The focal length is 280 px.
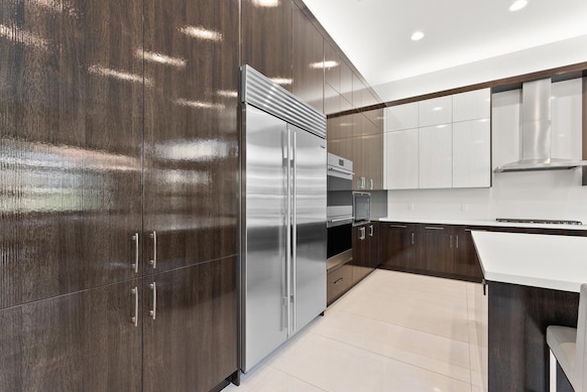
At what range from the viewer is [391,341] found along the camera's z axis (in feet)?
7.85

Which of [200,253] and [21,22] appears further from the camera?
[200,253]

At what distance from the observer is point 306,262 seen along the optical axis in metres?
2.45

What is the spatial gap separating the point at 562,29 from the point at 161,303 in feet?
18.2

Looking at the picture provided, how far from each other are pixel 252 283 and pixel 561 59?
518cm

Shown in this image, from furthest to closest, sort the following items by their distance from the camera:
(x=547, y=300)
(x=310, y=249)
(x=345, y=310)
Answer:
(x=345, y=310) > (x=310, y=249) > (x=547, y=300)

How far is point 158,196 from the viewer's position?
1315mm

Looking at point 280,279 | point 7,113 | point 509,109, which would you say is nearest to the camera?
point 7,113

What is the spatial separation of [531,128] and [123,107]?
4.96 meters

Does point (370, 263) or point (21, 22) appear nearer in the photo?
point (21, 22)

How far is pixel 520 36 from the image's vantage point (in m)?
3.95

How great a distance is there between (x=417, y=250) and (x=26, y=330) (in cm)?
460

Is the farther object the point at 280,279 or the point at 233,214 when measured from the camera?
the point at 280,279

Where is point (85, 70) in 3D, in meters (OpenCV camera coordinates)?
(-0.79, -0.48, 1.06)

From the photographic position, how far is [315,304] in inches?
104

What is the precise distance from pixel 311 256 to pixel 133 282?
62.5 inches

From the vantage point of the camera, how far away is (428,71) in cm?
495

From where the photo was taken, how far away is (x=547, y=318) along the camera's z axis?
1385mm

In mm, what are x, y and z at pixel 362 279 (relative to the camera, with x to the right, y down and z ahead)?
(1018, 1239, 4124)

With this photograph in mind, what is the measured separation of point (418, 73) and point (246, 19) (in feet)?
13.5

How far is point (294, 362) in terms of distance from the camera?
81.8 inches

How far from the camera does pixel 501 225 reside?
382cm

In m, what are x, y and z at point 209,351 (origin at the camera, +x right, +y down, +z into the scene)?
(-0.49, 0.90, 1.60)
